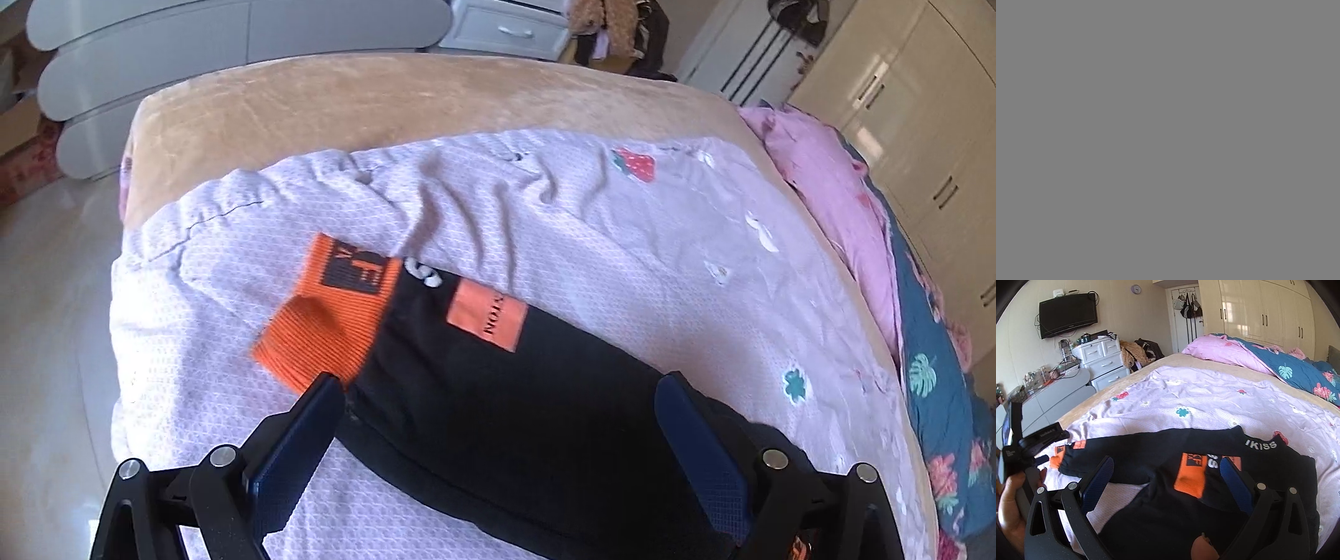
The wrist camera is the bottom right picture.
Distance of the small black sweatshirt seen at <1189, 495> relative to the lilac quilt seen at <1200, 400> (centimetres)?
~32.4 cm.
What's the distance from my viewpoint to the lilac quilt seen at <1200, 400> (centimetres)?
~44.3 cm.
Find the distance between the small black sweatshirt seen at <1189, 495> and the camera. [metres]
~0.200 m.
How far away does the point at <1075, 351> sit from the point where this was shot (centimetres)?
~101.1 cm.
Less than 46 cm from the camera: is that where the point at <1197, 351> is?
No.
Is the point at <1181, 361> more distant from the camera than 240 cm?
No.
